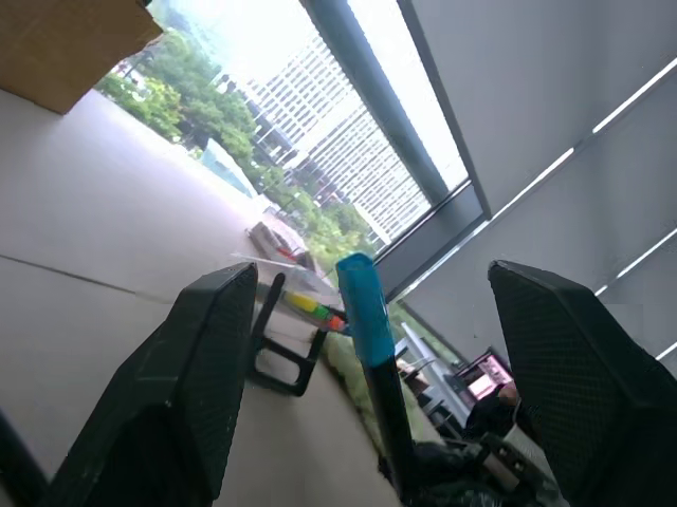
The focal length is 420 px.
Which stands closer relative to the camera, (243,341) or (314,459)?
(243,341)

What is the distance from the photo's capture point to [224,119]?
1.037 metres

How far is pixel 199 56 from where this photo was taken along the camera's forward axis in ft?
3.061

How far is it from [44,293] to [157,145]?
45.2 centimetres

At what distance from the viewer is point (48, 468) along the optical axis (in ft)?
0.565

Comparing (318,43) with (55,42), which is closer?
(55,42)

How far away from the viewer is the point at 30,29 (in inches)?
13.17

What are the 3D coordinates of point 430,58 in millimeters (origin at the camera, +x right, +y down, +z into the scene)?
(207, -440, 917)

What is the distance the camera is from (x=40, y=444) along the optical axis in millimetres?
177

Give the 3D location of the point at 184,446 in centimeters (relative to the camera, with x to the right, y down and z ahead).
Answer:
(-2.3, 2.8, 6.2)

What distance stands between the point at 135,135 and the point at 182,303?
1.931 ft

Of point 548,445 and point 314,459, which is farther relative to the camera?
point 314,459

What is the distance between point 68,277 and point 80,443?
0.251 metres

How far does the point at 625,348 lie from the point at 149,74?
102.4 centimetres

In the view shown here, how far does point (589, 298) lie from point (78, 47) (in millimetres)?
450

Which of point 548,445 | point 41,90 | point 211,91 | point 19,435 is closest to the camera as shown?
point 548,445

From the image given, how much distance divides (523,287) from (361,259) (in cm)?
4.7

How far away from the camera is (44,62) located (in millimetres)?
364

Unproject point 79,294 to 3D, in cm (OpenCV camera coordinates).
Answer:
(-16.4, 2.4, 26.4)

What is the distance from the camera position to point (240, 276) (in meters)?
0.090

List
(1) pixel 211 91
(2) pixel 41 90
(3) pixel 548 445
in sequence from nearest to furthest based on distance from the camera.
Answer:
(3) pixel 548 445 → (2) pixel 41 90 → (1) pixel 211 91

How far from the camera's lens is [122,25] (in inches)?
14.91

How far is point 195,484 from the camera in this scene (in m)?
0.066
